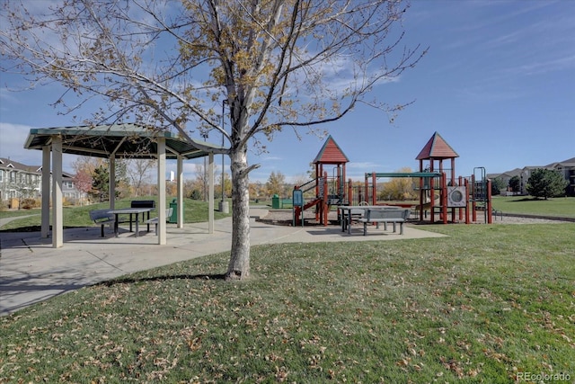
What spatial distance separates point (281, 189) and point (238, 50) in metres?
48.3

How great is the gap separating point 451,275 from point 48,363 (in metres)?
5.72

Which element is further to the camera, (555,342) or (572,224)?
(572,224)

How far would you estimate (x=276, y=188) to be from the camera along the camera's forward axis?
53500 millimetres

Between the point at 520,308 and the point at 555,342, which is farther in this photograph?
the point at 520,308

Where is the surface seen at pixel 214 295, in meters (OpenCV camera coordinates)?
(-1.07, 1.52, 4.62)

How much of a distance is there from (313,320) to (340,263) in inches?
100

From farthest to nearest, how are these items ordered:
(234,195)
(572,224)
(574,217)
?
(574,217)
(572,224)
(234,195)

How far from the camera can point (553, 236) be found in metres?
9.38

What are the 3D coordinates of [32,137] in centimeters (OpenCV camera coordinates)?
(-701, -151, 868)

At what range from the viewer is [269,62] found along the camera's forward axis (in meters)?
5.52

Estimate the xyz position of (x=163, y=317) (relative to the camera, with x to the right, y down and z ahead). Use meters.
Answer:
(-1.58, 1.59, 4.01)

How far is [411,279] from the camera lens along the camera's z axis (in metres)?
5.37

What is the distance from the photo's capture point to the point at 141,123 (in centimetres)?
552

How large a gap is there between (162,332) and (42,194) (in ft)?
31.7

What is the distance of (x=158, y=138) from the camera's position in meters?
8.48

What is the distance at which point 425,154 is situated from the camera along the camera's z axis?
16734mm

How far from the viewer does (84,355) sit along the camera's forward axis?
3225 millimetres

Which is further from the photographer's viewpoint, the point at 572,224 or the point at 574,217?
the point at 574,217

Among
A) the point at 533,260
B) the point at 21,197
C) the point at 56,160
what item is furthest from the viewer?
the point at 21,197

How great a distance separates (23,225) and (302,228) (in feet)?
40.1

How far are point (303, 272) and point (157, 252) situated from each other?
417cm

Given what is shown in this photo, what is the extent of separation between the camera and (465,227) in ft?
42.7
